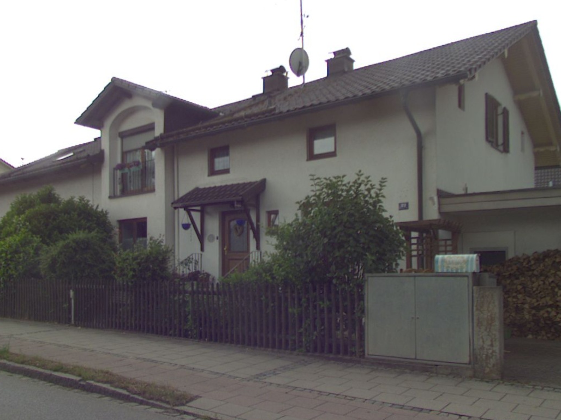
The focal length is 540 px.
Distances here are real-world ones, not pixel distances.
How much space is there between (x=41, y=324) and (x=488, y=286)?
9.44m

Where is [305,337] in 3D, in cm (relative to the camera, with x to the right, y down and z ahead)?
(36, 185, 814)

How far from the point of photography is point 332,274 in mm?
8753

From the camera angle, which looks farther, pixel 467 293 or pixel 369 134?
pixel 369 134

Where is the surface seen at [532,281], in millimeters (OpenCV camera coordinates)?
(4896, 1415, 11562)

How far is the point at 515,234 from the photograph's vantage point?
12.1 metres

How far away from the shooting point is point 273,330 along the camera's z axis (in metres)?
8.46

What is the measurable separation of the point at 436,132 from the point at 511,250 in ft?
9.38

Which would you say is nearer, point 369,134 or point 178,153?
point 369,134

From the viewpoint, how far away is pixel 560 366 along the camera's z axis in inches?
324

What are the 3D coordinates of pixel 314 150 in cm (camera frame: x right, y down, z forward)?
(76, -139, 1359)

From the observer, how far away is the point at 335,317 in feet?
25.8

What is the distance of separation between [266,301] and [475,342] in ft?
10.9

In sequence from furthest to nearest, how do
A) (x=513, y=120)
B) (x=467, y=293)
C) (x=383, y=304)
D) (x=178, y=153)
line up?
(x=513, y=120), (x=178, y=153), (x=383, y=304), (x=467, y=293)

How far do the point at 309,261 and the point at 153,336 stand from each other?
137 inches

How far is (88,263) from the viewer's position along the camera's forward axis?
12104 mm

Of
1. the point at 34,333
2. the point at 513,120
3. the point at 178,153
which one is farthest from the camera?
the point at 513,120

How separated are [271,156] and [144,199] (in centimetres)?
448

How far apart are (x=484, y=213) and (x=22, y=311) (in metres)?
10.8

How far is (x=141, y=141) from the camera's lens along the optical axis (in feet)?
55.9

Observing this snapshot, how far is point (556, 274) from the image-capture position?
11383 millimetres

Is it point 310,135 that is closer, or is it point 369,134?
point 369,134

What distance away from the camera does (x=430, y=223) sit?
1017 cm
